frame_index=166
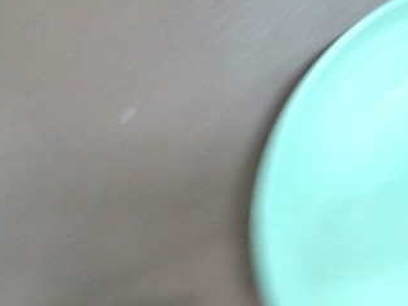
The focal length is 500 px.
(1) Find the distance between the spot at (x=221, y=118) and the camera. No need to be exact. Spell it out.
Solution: Twenty-one centimetres.
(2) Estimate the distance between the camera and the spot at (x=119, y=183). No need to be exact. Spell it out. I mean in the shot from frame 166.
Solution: Twenty-two centimetres.
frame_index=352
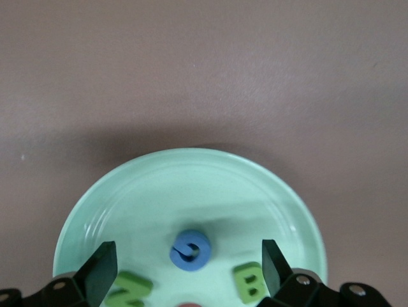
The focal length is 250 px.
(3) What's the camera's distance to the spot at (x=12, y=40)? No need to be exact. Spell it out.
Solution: Eighteen centimetres.
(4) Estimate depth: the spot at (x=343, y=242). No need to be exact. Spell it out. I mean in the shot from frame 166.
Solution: Twenty-one centimetres.
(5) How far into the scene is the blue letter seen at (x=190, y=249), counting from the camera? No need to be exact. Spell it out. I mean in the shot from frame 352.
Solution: Nineteen centimetres.
